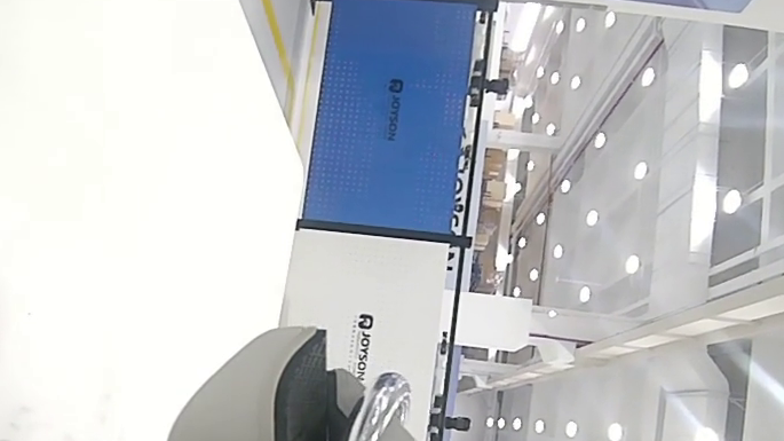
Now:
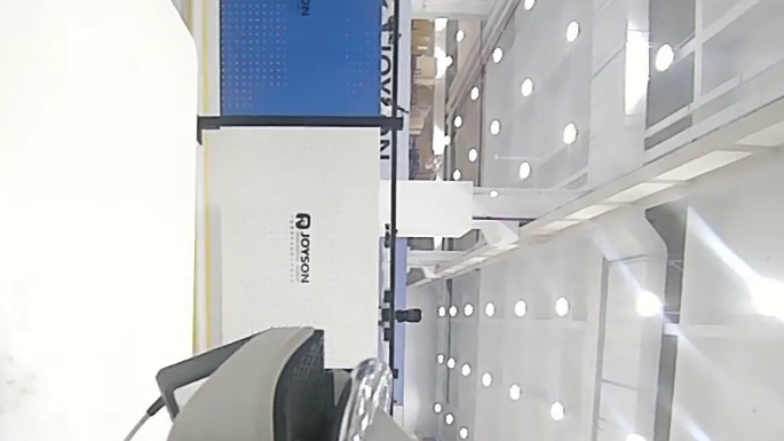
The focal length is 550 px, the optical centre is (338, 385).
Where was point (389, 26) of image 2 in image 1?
[466, 154]
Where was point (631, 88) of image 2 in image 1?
[696, 227]
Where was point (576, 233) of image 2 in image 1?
[634, 360]
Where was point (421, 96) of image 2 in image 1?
[488, 216]
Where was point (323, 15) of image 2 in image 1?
[407, 141]
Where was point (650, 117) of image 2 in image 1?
[715, 256]
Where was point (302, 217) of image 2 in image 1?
[366, 317]
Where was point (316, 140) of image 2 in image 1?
[387, 249]
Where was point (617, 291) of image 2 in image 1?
[674, 424]
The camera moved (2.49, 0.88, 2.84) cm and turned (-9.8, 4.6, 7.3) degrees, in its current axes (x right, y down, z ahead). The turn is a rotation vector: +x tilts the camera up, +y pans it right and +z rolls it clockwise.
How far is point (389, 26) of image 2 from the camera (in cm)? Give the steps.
Same point in image 1: (466, 154)
Lens distortion: small
Corrected for the turn = (466, 154) rotated by (9.8, -4.6, -7.3) degrees = (391, 25)
Disparity in x = 391 - 389 = 2 px, too small to triangulate
Depth by eye ≈ 291.7 cm
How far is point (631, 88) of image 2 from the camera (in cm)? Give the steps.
Same point in image 1: (696, 227)
Lens distortion: too large to triangulate
Depth by eye ≈ 610.1 cm
